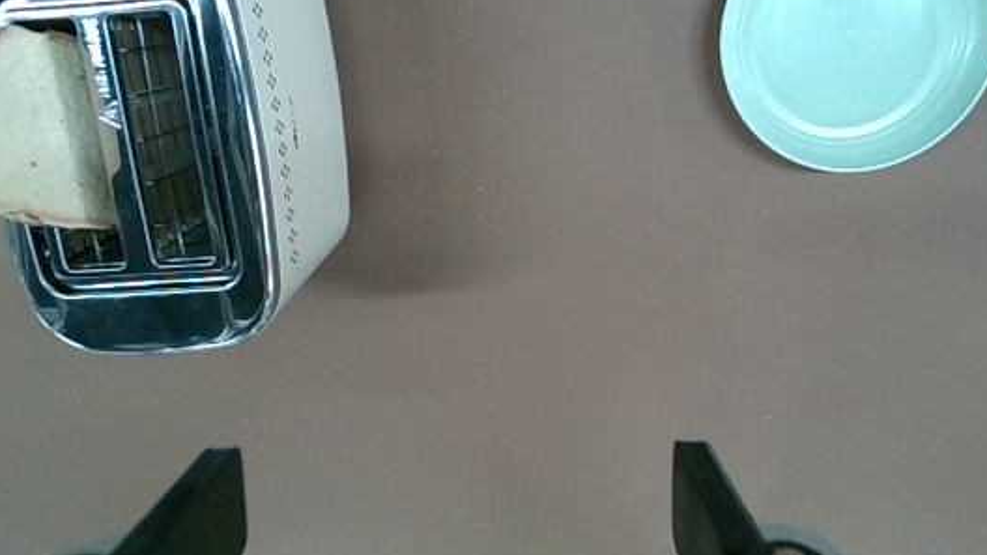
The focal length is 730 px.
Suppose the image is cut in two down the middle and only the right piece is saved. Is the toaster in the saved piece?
no
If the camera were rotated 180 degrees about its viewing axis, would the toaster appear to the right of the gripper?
yes
